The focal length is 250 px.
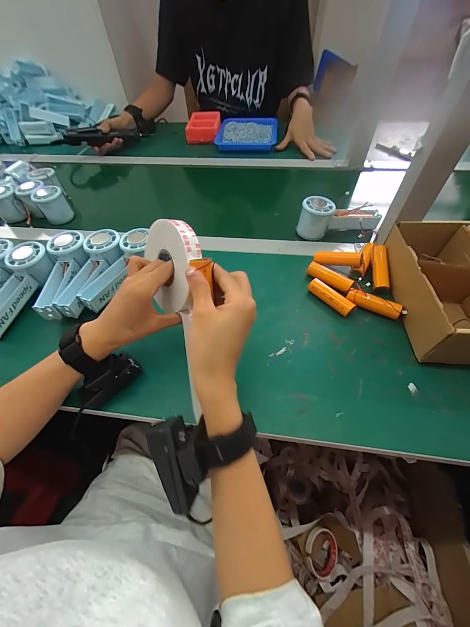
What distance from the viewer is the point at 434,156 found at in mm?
312

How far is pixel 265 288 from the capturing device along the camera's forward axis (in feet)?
1.32

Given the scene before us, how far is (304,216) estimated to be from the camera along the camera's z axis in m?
0.46

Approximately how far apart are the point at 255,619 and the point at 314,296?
13.40 inches

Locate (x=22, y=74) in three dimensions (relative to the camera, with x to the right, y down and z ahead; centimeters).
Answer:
(-65.6, -73.8, 77.4)

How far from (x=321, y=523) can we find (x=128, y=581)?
56.0 cm

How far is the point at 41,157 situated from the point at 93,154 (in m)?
0.17

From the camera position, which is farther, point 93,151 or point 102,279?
point 93,151

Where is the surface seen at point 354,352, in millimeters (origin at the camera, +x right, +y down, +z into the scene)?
(158, 52, 332)

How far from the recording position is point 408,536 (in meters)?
0.59

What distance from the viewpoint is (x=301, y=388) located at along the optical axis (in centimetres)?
30.6

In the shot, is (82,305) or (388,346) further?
(82,305)

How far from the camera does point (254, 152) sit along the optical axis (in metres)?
0.71

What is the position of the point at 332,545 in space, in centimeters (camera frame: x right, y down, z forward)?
(22.8, 54.2, 58.4)

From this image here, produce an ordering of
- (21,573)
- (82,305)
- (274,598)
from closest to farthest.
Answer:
(21,573), (274,598), (82,305)

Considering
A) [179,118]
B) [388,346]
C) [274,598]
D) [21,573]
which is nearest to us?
[21,573]

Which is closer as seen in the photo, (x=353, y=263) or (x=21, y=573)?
(x=21, y=573)

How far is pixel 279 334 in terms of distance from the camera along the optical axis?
352 millimetres

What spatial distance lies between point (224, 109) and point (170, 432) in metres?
1.05

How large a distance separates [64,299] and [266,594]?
38.8 cm

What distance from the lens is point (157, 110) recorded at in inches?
36.26

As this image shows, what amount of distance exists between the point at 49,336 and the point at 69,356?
143mm

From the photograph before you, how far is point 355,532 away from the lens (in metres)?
0.57
